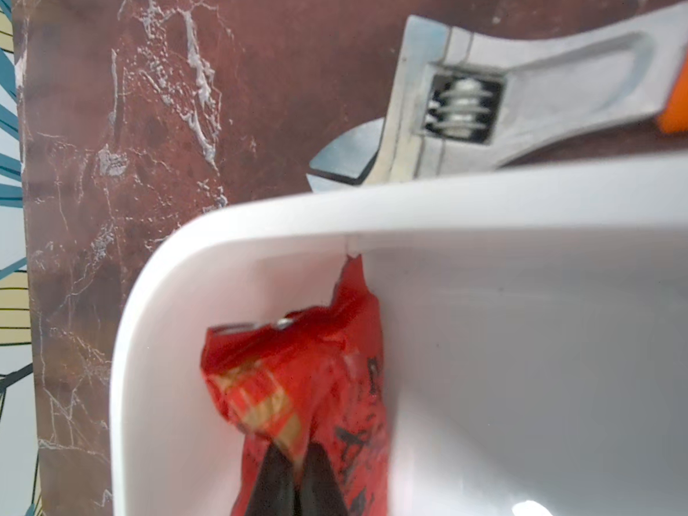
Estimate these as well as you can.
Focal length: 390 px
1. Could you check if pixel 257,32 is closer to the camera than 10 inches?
yes
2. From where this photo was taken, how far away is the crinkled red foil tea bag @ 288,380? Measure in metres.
0.083 metres
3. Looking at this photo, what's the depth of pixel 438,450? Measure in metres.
0.119 metres
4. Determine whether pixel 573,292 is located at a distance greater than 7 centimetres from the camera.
yes
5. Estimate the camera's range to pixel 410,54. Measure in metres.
0.101 metres
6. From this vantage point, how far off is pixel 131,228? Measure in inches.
7.7 inches
